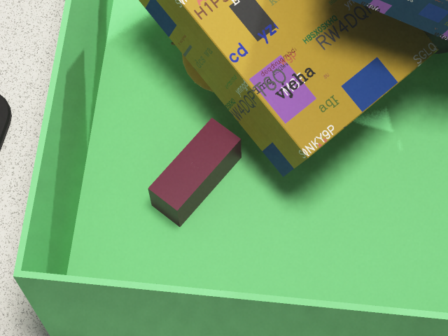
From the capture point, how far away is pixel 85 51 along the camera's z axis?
0.999 metres

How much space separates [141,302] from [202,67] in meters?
0.222

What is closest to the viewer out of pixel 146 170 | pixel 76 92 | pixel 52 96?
pixel 52 96

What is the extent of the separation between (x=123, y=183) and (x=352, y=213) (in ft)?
0.678

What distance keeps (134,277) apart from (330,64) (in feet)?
0.822

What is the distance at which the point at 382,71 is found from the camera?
38.03 inches

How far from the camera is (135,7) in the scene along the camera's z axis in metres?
1.111

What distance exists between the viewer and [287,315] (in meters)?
0.846

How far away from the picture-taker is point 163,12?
96.5cm

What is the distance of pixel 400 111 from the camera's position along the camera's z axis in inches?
41.75

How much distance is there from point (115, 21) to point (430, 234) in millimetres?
360

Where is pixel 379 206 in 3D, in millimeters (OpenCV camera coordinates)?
(138, 34, 1024)

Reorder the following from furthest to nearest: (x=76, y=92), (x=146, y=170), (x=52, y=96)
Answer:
(x=146, y=170) > (x=76, y=92) > (x=52, y=96)

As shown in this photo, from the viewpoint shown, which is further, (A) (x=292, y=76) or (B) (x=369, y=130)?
(B) (x=369, y=130)

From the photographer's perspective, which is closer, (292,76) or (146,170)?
(292,76)

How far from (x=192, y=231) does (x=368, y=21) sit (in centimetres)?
23.8

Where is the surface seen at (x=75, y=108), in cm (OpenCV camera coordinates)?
(-12.6, -5.0, 97.7)

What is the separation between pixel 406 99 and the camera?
3.496 ft

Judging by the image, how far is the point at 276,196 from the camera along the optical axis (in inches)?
40.57

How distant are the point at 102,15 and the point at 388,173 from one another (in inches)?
11.75

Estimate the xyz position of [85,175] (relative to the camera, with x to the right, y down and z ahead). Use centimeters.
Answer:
(-12.6, 0.7, 104.3)

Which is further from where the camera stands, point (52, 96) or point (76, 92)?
point (76, 92)

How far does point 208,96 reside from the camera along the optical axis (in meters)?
1.071
